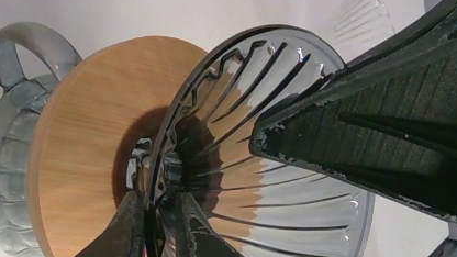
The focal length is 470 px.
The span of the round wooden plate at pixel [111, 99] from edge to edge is 3.8 centimeters.
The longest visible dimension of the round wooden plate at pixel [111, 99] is 9.3 centimeters.
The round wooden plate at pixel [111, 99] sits 18.9 centimeters from the camera.
